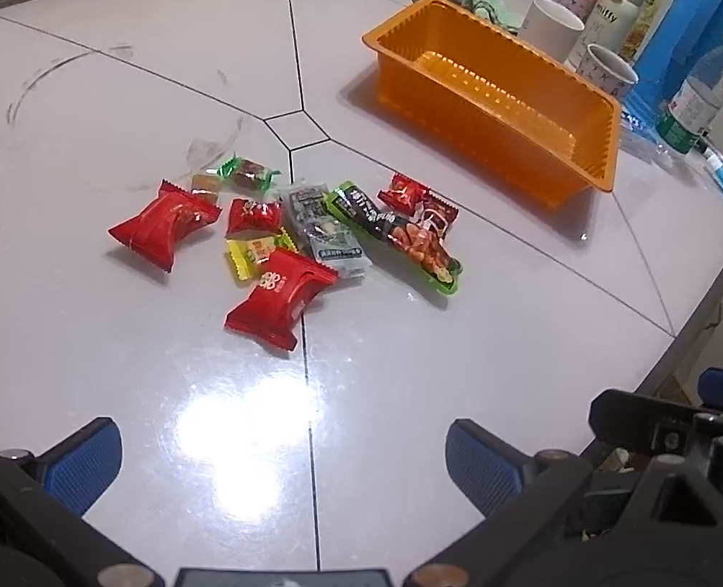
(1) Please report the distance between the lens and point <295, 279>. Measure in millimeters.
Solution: about 344 mm
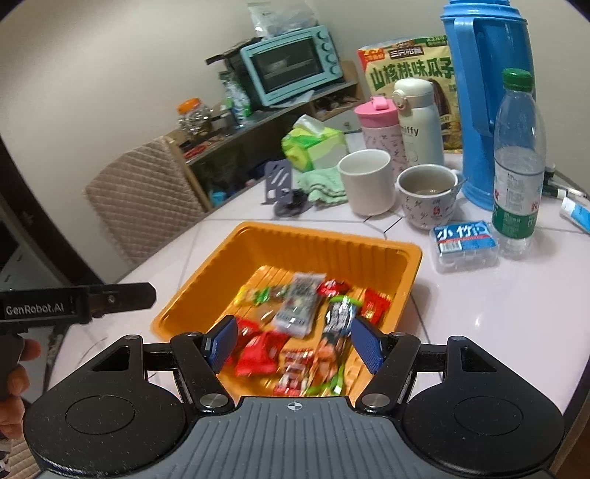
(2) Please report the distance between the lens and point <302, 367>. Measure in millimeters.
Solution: about 272 mm
